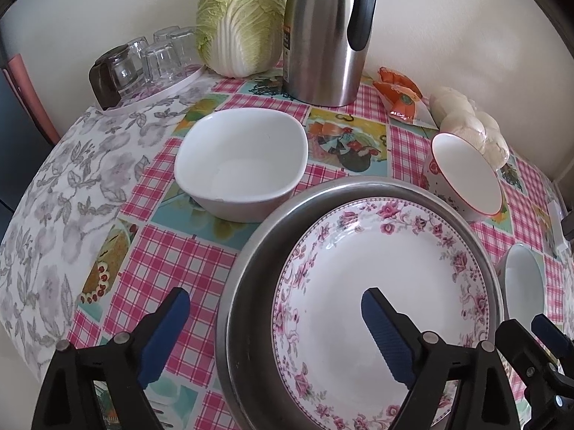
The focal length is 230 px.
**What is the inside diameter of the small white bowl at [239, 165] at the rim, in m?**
0.10 metres

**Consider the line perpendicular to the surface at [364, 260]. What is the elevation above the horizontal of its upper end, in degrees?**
76 deg

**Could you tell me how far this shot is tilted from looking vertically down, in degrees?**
30 deg

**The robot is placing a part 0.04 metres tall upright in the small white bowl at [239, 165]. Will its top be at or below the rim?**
Yes

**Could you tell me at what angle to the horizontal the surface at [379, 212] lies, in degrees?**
54 deg

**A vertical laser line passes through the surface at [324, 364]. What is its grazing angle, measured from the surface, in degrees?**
71 deg

